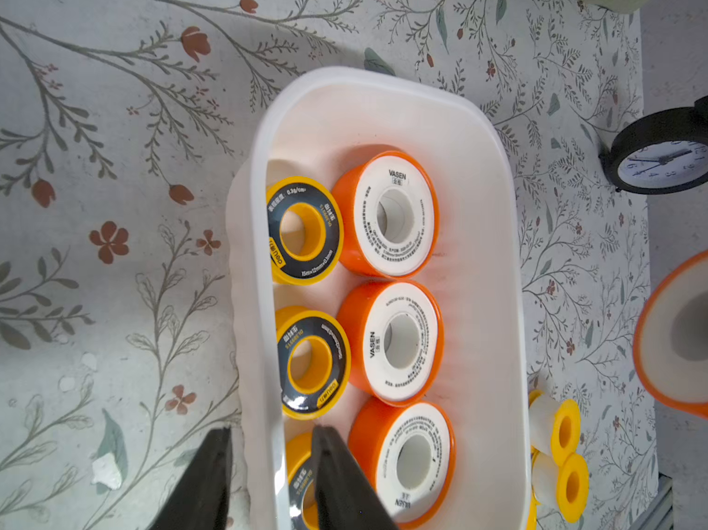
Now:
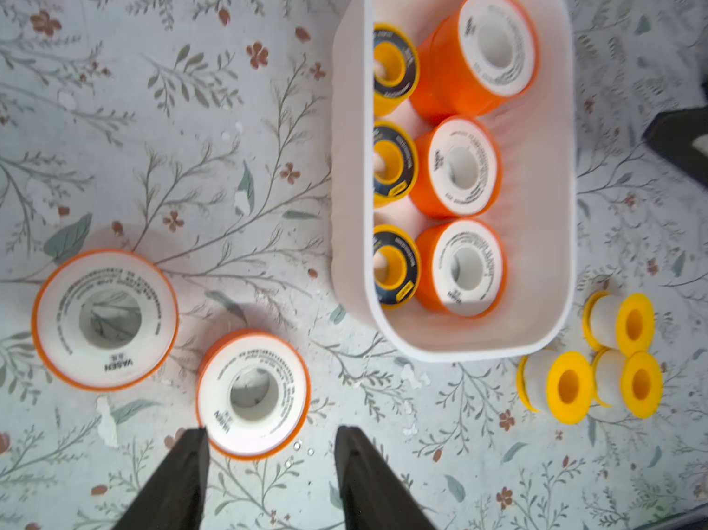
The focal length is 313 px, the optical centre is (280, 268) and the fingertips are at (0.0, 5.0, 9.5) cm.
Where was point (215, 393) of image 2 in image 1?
out of view
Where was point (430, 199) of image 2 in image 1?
[367, 390]
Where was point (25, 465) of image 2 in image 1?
out of view
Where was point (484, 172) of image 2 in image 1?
[425, 336]
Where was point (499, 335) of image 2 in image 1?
out of view
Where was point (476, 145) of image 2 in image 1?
[414, 308]
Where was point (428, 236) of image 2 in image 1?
[367, 430]
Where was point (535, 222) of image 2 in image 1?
[485, 392]
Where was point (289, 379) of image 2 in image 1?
out of view
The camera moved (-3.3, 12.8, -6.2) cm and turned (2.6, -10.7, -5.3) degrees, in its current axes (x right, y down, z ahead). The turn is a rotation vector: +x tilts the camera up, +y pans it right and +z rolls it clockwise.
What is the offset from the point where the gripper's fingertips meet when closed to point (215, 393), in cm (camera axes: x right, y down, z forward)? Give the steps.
In image 1: out of view, so can't triangulate
Estimated depth ≈ 18.1 cm
Right of the camera ≈ -3.8 cm
Down from the camera ≈ 6.8 cm
From the fingertips = (right, down, depth) - fingertips = (-3.8, 6.8, 18.1) - (0.0, 5.0, 9.5) = (-3.8, 1.8, 8.6) cm
Between the fingers? no
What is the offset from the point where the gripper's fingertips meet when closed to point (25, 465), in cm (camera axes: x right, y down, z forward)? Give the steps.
In image 1: out of view, so can't triangulate
Estimated depth ≈ 17.4 cm
Right of the camera ≈ -14.2 cm
Down from the camera ≈ 10.3 cm
From the fingertips = (right, down, depth) - fingertips = (-14.2, 10.3, 17.4) - (0.0, 5.0, 9.5) = (-14.2, 5.3, 7.9) cm
Between the fingers? no
